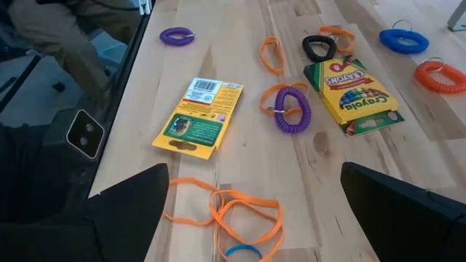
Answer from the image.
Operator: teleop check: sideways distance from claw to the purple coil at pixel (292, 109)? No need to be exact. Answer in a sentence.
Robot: Measured left/right from the fingertips, the purple coil at pixel (292, 109) sits 5 centimeters to the right.
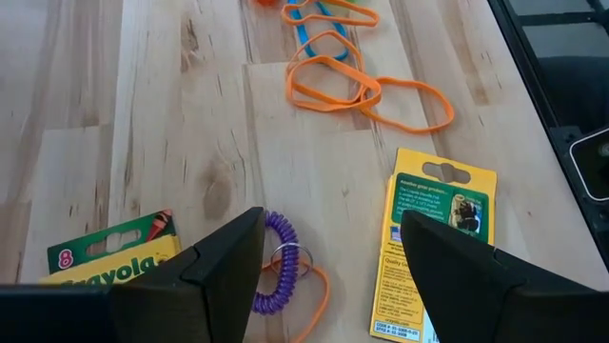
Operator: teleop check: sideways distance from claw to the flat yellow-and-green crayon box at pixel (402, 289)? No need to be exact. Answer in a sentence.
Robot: Measured left/right from the fingertips, the flat yellow-and-green crayon box at pixel (402, 289) sits 4 centimeters to the right.
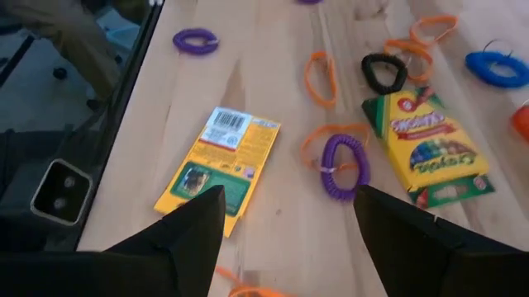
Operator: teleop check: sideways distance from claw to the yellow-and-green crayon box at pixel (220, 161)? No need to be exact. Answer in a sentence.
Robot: Measured left/right from the fingertips, the yellow-and-green crayon box at pixel (220, 161) sits 6 centimeters to the left.
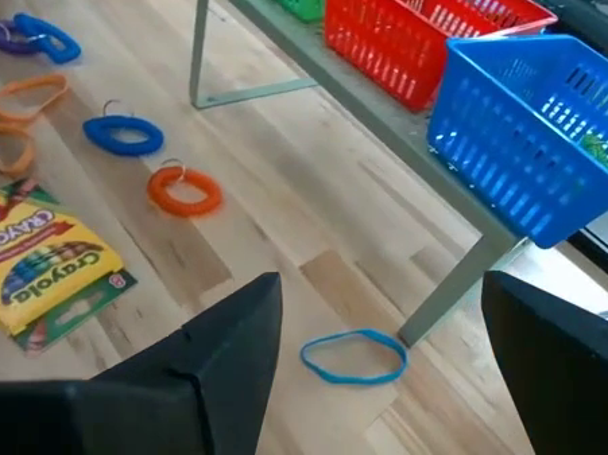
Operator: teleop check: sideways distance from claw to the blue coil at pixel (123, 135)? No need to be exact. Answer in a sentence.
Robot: Measured left/right from the fingertips, the blue coil at pixel (123, 135) sits 21 centimeters to the left.
